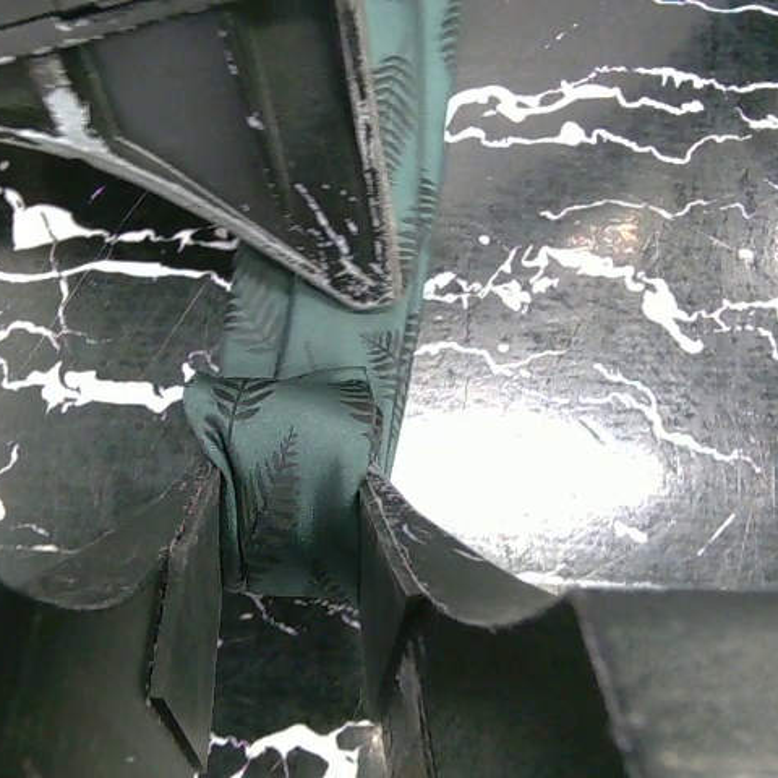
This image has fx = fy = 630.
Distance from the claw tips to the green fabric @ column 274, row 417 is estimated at 2.5 cm.
